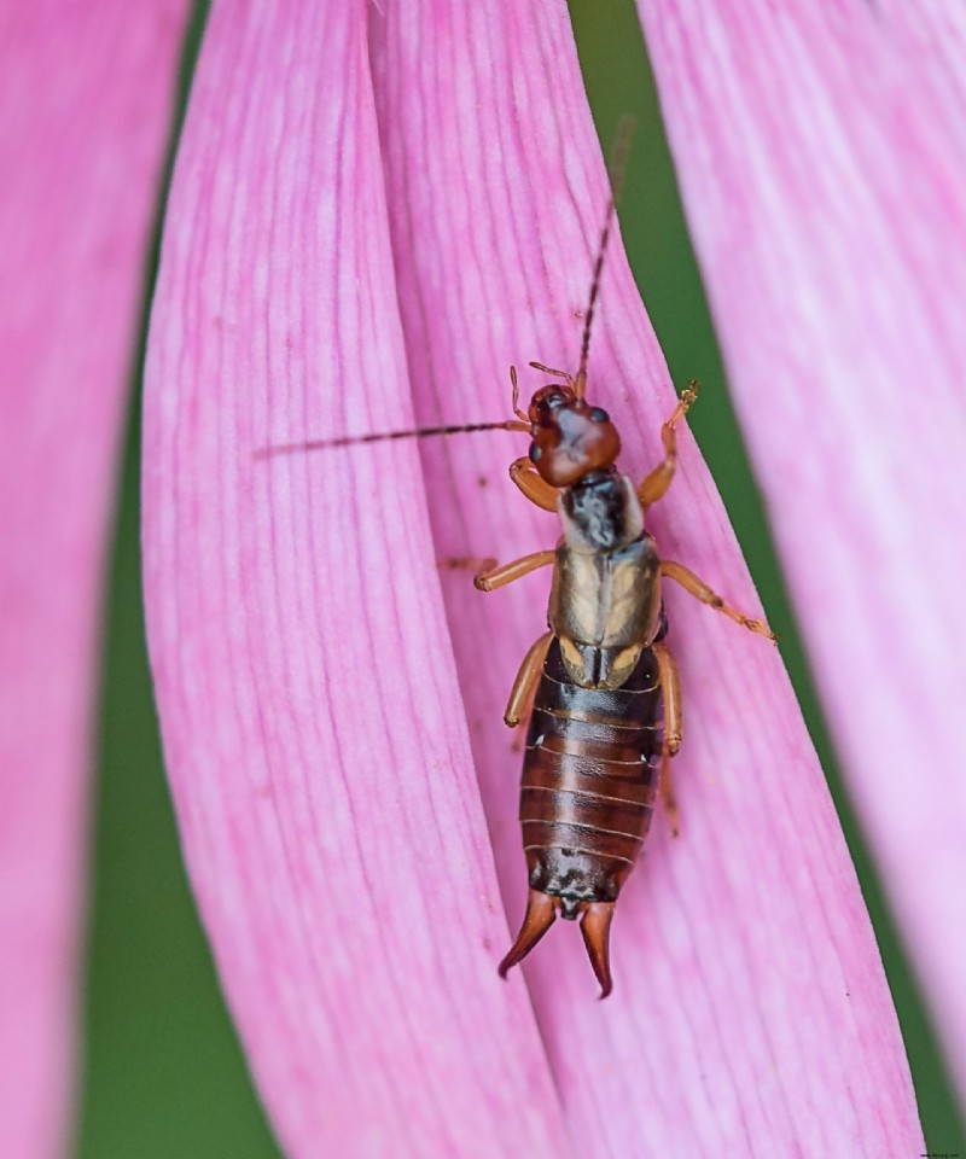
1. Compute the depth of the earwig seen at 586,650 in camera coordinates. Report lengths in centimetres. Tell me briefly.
Approximately 4.5 centimeters.
